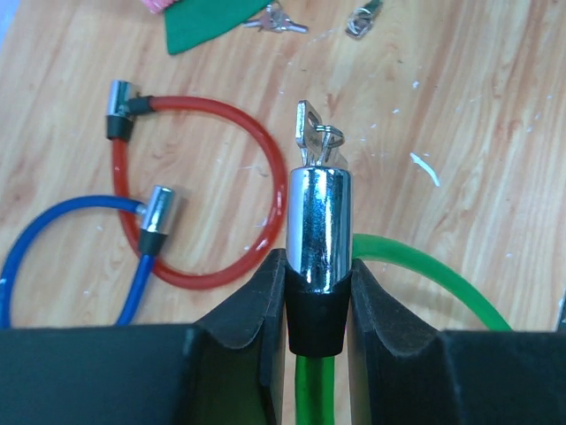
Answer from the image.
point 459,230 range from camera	0.262 metres
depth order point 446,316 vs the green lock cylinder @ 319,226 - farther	Point 446,316
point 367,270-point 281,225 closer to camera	Point 367,270
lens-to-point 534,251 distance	0.238 metres
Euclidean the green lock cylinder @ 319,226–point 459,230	0.188 metres
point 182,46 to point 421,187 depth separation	0.133 metres
